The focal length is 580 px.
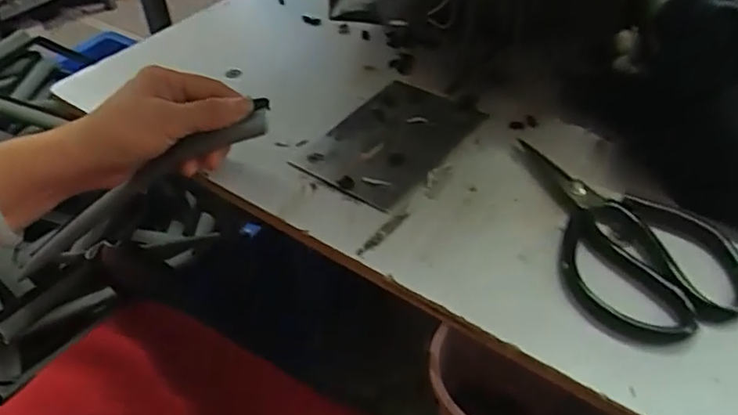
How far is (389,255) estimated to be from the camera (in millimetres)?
373

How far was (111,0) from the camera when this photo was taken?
2.080 metres

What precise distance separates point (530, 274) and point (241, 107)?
229mm

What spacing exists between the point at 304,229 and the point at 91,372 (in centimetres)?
24.1

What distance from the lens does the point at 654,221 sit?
386mm

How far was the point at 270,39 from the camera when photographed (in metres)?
0.647

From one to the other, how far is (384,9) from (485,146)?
0.454 feet

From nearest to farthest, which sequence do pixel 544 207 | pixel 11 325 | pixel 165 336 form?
pixel 544 207 → pixel 165 336 → pixel 11 325

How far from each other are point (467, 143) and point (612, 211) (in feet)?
0.398

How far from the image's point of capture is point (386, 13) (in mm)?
384

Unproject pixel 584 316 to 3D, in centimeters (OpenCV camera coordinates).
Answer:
(12.5, 6.3, 33.7)

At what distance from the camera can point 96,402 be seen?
0.453 metres

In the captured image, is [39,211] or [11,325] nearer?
[39,211]

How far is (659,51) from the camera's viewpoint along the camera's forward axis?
41.4 centimetres

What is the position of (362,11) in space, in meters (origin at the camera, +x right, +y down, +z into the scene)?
(-0.004, -0.120, 0.355)

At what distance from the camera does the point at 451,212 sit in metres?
0.399

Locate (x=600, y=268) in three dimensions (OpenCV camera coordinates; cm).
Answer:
(14.3, 3.8, 36.0)

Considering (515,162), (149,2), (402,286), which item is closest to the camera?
(402,286)

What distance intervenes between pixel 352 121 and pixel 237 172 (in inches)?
4.05

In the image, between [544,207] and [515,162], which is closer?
[544,207]

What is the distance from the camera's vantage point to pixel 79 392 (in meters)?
0.459

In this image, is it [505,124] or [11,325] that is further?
[11,325]

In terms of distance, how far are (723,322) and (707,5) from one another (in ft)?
0.661
